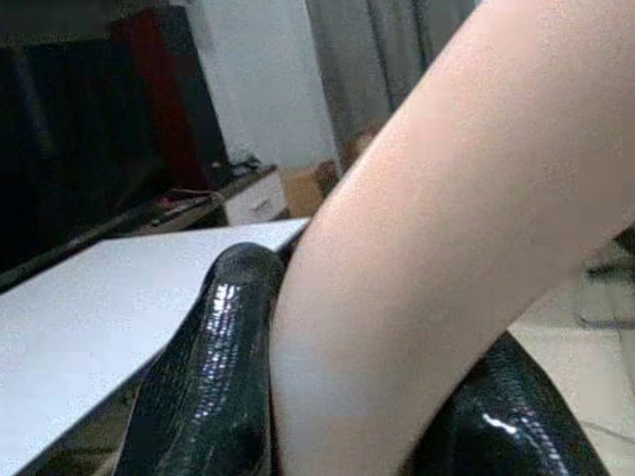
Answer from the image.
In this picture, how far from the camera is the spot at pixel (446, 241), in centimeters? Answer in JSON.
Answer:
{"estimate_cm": 5.6}
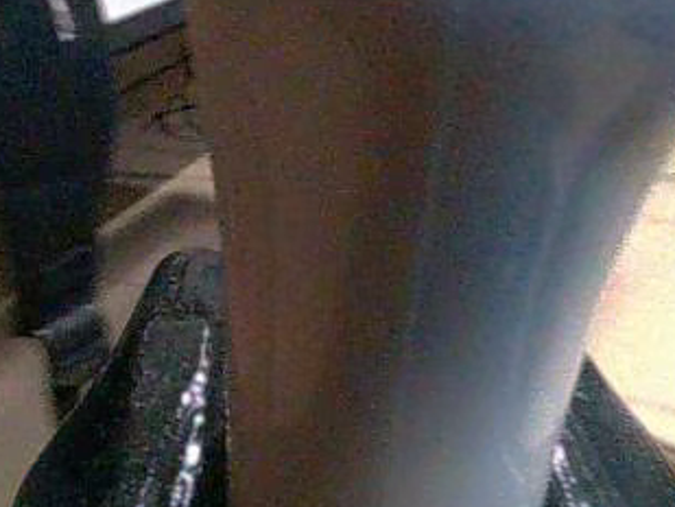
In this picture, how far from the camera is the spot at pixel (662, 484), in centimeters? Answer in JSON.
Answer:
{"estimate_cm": 6.1}
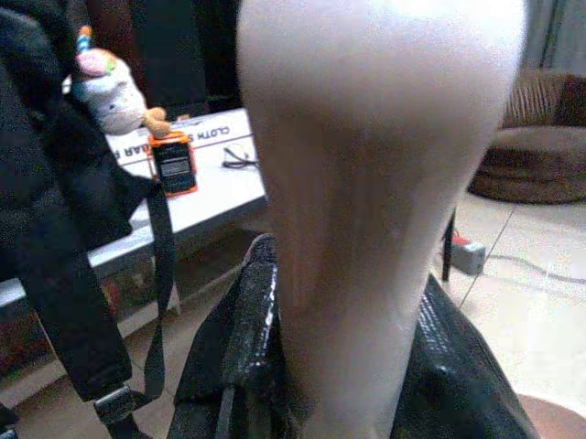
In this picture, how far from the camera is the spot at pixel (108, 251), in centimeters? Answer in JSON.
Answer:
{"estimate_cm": 41.2}
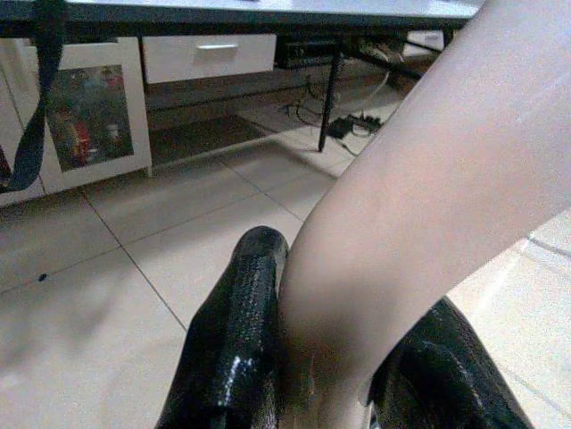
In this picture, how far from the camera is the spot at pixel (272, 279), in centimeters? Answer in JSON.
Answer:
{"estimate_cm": 6.7}
